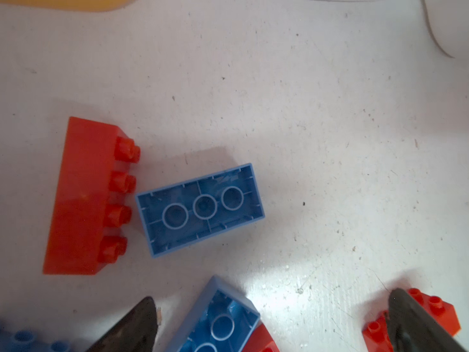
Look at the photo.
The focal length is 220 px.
Suppose the upside-down blue lego located at column 208, row 342 is pushed on its left side, camera view. Does it slide toward the red lego located at column 85, row 199?
no

Moving from the upside-down blue lego located at column 208, row 342 to the red lego located at column 85, row 199, does the horizontal pixel coordinate increase?
no

Rotating the picture 90 degrees counterclockwise, which would sit farther left, the upside-down blue lego located at column 208, row 342 or the red lego located at column 85, row 199?
the red lego

